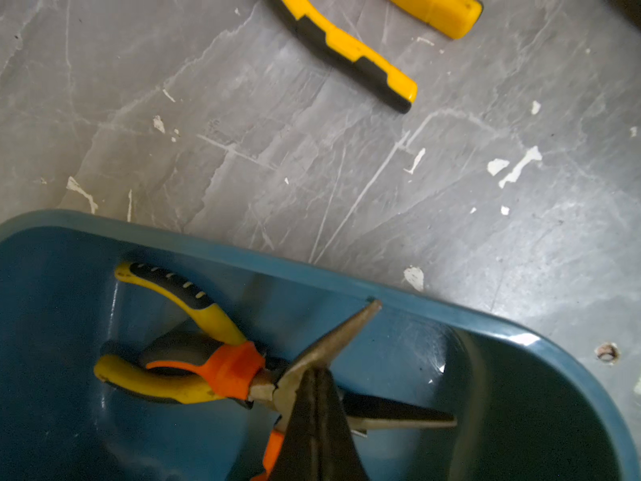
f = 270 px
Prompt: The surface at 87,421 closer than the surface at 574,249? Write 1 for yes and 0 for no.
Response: 0

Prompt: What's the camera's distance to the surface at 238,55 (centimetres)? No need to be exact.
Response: 15 cm

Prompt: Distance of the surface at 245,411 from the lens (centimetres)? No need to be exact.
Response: 16 cm

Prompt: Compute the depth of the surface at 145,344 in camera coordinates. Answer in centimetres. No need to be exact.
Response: 16 cm

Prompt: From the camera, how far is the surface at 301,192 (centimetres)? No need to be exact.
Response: 15 cm

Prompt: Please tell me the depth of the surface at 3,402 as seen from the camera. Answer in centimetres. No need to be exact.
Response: 12 cm

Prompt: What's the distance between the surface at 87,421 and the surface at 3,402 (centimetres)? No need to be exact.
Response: 5 cm

